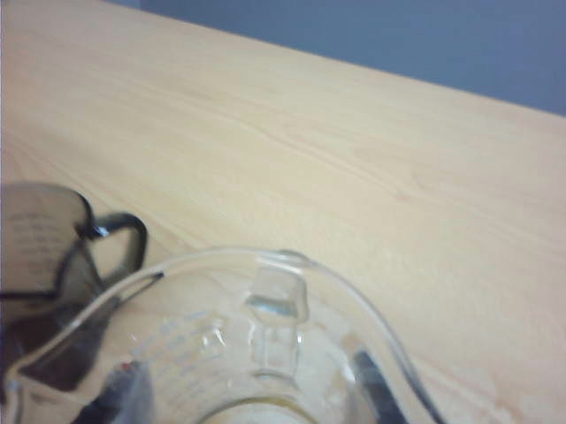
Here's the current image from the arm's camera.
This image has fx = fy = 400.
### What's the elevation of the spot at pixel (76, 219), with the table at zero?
Roughly 4.7cm.

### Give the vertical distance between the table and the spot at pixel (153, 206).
Roughly 0.0cm.

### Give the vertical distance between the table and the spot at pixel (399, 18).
Roughly 5.8cm.

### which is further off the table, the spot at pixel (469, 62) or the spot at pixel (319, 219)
The spot at pixel (469, 62).

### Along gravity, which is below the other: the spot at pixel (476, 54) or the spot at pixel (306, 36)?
The spot at pixel (306, 36).

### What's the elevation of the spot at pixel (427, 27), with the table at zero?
Roughly 5.5cm.

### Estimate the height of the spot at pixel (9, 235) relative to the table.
Roughly 4.4cm.

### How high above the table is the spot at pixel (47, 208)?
Roughly 5.1cm.

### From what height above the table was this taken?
Roughly 14.9cm.

